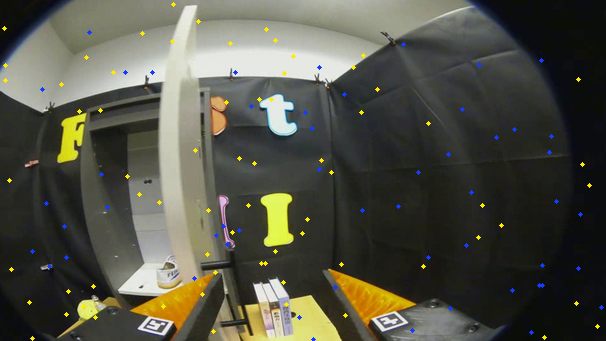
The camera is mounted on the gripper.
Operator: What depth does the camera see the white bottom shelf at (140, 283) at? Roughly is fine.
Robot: 40 cm.
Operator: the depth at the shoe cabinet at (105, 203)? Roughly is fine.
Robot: 40 cm.
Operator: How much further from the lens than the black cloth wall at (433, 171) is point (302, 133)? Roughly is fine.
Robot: 46 cm.
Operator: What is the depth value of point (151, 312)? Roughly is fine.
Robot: 6 cm.
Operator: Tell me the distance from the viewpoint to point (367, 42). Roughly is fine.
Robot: 146 cm.
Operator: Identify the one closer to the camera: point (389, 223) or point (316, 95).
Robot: Point (389, 223).
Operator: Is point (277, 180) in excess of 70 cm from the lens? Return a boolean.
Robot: True
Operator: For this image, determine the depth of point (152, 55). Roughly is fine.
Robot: 80 cm.
